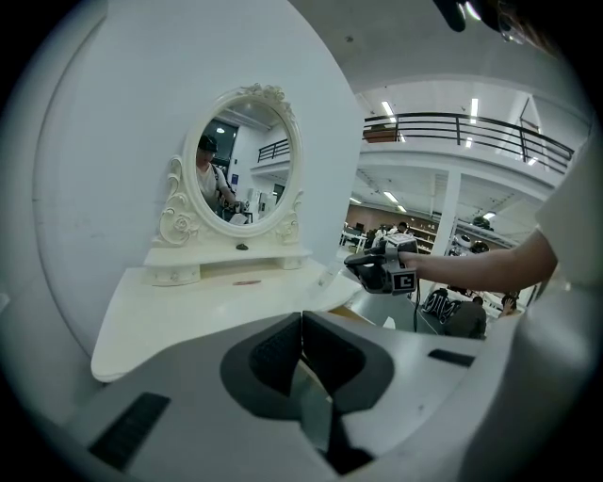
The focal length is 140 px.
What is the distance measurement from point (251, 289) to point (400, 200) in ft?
19.205

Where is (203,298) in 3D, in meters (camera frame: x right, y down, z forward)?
(-0.299, 0.177, 0.376)

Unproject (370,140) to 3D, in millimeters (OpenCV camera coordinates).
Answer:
(1762, -2518, 2871)

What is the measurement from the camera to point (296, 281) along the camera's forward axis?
0.620m

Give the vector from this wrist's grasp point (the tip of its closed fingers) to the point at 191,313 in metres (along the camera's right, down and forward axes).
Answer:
(-0.299, 0.142, 0.197)

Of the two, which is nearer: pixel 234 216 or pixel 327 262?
pixel 234 216

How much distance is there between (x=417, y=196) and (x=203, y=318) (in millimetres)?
5564

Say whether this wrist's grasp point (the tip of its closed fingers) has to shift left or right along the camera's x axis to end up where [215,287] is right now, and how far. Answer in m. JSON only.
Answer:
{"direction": "left", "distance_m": 0.303}

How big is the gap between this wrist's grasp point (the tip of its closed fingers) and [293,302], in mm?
399

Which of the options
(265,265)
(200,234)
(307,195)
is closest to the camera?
(200,234)

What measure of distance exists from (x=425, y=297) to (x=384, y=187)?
3671mm

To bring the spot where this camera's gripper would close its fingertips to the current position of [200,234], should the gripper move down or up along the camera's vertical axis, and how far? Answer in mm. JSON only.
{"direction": "up", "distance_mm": 82}

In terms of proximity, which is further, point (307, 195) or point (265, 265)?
point (307, 195)

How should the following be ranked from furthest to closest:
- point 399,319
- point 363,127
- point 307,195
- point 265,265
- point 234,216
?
point 399,319 > point 363,127 > point 307,195 > point 265,265 > point 234,216

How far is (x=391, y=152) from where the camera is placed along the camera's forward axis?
7.732 ft

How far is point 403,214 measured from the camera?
15.738 ft

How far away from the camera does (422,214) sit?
4.330 m

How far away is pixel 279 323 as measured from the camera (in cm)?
8.7

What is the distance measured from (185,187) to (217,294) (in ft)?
1.274

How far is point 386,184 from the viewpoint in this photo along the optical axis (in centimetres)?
400.3

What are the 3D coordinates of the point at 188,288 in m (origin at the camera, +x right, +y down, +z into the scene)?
(-0.370, 0.156, 0.395)

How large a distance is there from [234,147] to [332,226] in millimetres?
845

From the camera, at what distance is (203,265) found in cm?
52.4

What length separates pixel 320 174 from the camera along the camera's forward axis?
849mm

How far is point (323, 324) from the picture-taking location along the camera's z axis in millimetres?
83

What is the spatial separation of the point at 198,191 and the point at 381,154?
3.454 metres

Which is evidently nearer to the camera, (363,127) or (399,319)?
(363,127)
